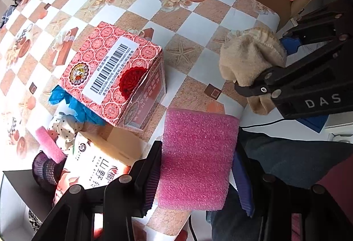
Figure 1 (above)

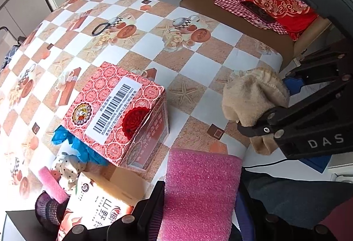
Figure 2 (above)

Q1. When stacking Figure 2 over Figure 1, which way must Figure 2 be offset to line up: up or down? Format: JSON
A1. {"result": "up"}

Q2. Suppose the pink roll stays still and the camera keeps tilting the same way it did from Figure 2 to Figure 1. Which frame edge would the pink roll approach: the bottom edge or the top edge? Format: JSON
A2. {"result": "the top edge"}

